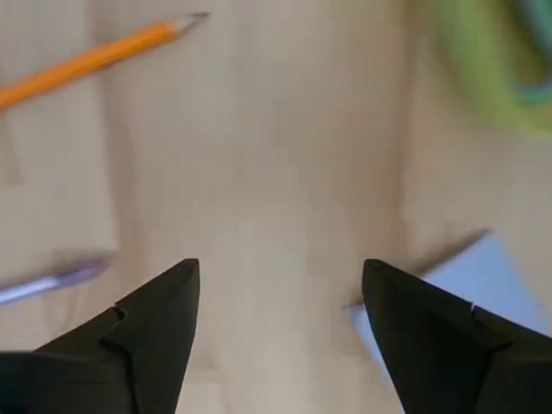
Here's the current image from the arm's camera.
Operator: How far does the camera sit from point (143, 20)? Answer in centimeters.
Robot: Seen from the camera, point (143, 20) lies at a depth of 15.3 centimeters.
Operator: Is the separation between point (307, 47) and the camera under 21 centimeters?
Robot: Yep.
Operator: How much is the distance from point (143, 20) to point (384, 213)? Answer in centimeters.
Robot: Point (384, 213) lies at a distance from point (143, 20) of about 13.4 centimeters.
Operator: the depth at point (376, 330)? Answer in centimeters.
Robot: Point (376, 330) has a depth from the camera of 10.0 centimeters.
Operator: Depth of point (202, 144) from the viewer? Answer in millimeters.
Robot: Looking through the camera, point (202, 144) is about 166 millimeters away.
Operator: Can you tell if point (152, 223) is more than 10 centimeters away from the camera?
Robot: Yep.
